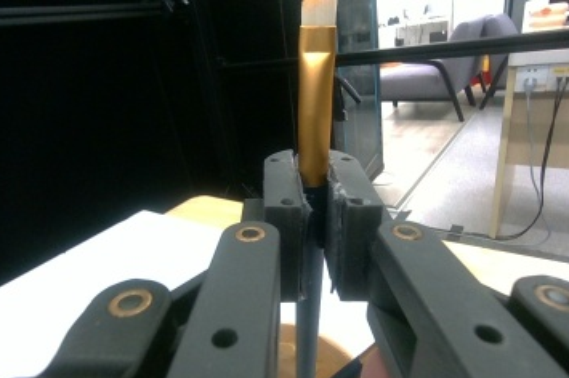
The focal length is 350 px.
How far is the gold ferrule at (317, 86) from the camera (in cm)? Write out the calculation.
True size ≈ 4.7 cm
Opposite edges: (317, 26), (317, 186)
Size in pixels = 186 − 26 = 160 px
Depth = focal length × true size / size in pixels = 350 × 4.7 / 160 = 10.3 cm
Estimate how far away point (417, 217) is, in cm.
174.1
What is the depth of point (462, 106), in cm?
339.1
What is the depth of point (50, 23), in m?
0.957
